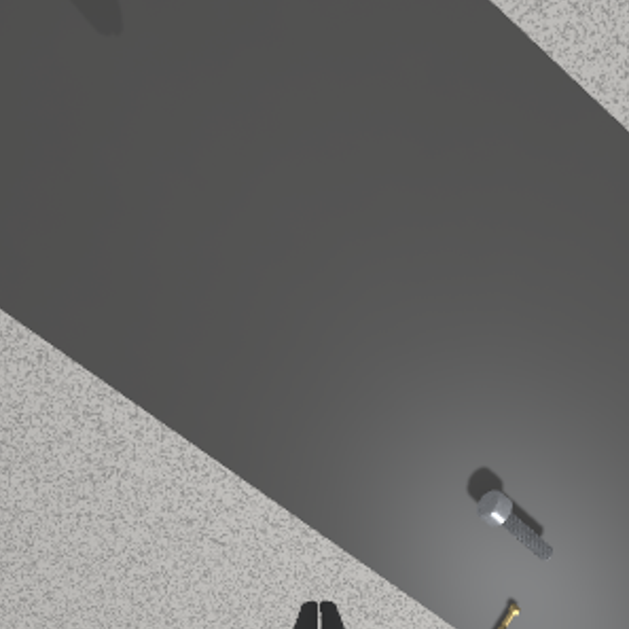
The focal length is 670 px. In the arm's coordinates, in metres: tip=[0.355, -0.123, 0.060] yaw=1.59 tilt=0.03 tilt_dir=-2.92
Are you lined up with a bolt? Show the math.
Bolt: pixel (498, 513)
Going straight down, the gripper lands at: (317, 391)
Error right in the image: about 0.082 m
Error up in the image: about -0.055 m
Image right, in the arm's axes = (cos(yaw), sin(yaw)) = (cos(1.59), sin(1.59)) = (-0.019, 1.000)
Image up, in the arm's axes = (-sin(yaw), cos(yaw)) = (-1.000, -0.019)
Move = error right * image right + error up * image up = 0.082 * (-0.019, 1.000) + (-0.055) * (-1.000, -0.019) = (0.053, 0.083) m
Target = tip + move = (0.355, -0.123) + (0.053, 0.083) = (0.408, -0.040) m
Distance to move = sqrt(0.053^2 + 0.083^2) = 0.098 m
Lined up (within 0.02 m)? 0.098 >= 0.02, so no
